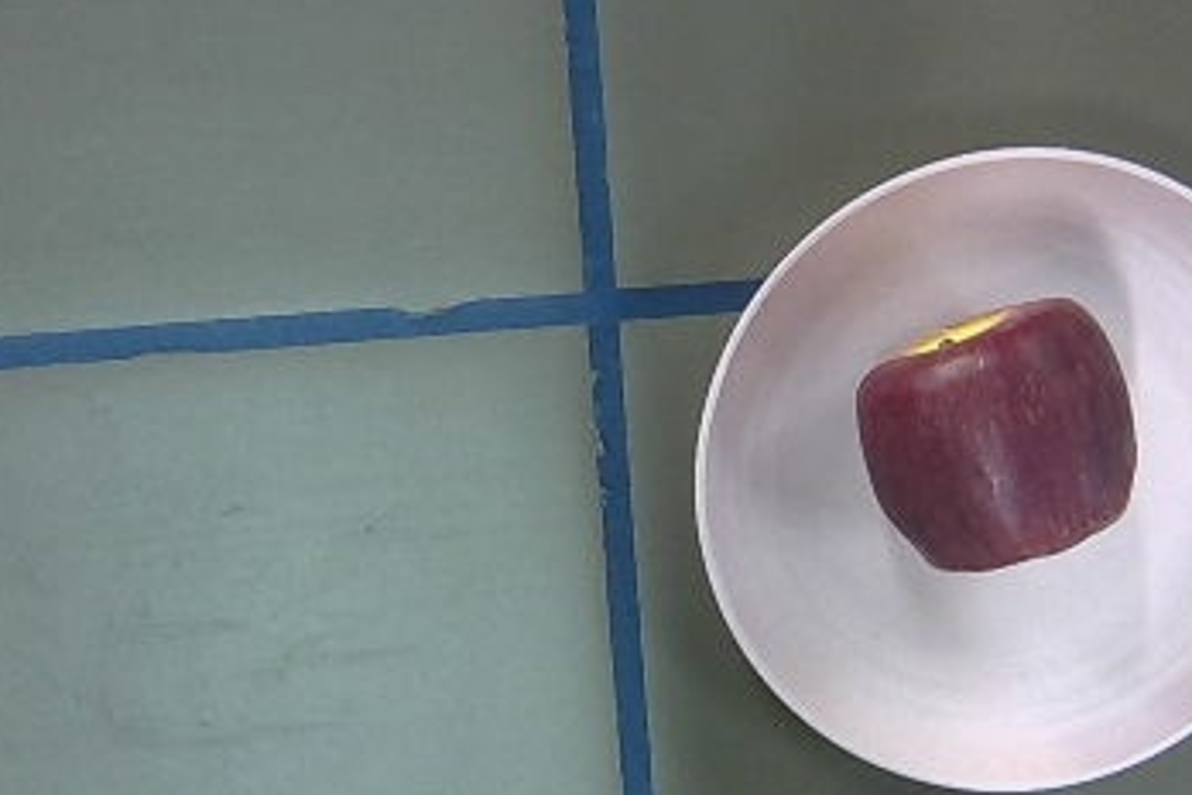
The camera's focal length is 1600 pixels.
The range from the camera to the plate at 1056,669 is 51.9 centimetres.
The apple at 995,423 has a width of 7.3 centimetres.
